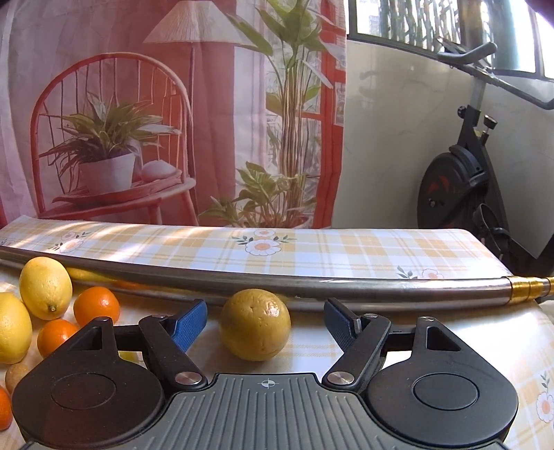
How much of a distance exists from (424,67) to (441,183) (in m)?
0.612

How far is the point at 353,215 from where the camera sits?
128.7 centimetres

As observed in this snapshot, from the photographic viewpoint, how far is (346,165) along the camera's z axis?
117.0 centimetres

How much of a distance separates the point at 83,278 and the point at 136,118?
44.5 centimetres

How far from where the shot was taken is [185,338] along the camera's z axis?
97mm

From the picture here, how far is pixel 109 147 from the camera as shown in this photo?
1.599 ft

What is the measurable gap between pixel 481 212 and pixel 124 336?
0.701 metres

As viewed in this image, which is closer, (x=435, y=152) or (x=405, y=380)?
(x=405, y=380)

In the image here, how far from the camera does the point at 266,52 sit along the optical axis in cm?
54.9

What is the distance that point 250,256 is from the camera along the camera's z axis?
0.894 feet

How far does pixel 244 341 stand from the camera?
146mm

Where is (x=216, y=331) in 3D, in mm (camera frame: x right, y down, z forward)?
(-36, 67, 182)

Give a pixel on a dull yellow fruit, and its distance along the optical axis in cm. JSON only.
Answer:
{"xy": [255, 324], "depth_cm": 14.6}

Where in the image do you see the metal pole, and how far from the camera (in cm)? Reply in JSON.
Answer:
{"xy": [312, 289], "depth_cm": 18.7}

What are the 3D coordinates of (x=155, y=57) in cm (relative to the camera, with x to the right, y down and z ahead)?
(-24.8, -41.7, 43.6)

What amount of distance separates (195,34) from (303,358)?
2.174ft

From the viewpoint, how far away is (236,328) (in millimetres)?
148

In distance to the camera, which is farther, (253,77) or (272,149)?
(272,149)

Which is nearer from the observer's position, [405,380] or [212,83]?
[405,380]
